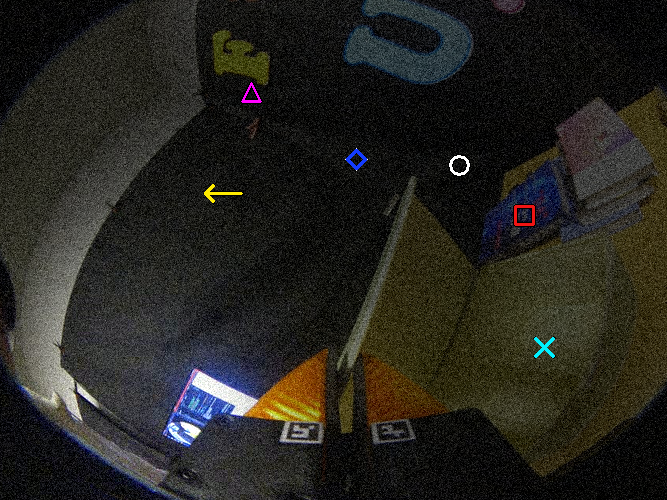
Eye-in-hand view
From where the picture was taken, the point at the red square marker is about 41 cm away.
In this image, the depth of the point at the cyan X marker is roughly 26 cm.
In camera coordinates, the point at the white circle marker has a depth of 80 cm.
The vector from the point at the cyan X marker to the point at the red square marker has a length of 30 cm.
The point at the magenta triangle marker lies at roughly 87 cm from the camera.
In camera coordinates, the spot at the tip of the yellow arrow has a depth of 99 cm.
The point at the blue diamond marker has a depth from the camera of 100 cm.
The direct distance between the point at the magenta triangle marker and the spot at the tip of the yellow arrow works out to 55 cm.
